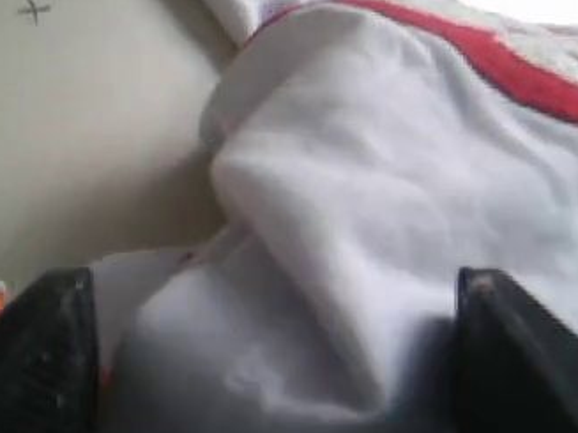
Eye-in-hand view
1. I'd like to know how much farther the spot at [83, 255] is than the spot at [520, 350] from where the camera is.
10.0 cm
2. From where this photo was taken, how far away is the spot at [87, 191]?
20.5 cm
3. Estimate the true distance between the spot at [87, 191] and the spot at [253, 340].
9.8 cm
